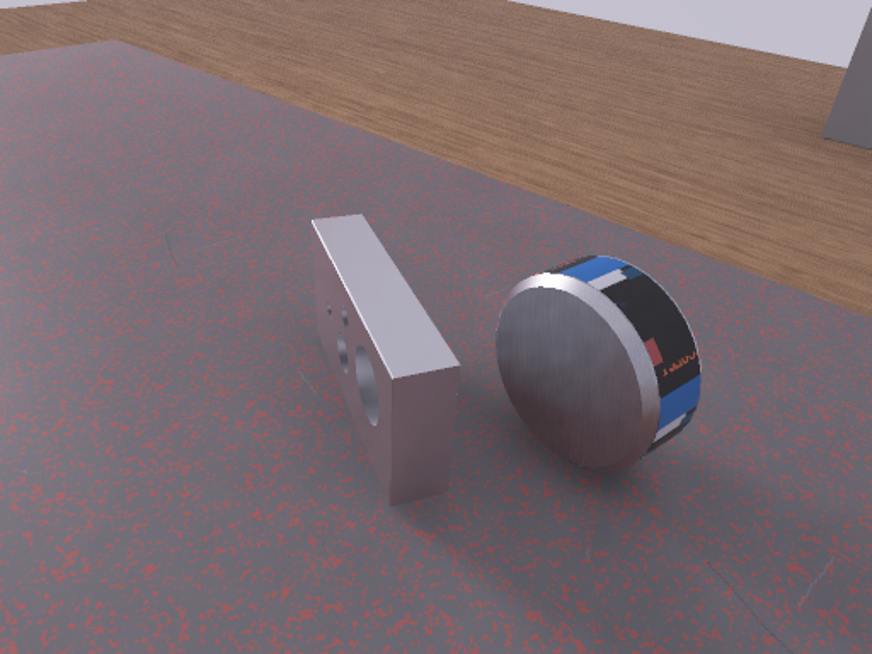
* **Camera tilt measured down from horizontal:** 35°
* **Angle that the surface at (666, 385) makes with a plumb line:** 25°
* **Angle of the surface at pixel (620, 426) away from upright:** 0°
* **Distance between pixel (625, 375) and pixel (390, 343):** 3.4 inches
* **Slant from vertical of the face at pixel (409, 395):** 0°
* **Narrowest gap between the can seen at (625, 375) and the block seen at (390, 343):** 1.5 inches
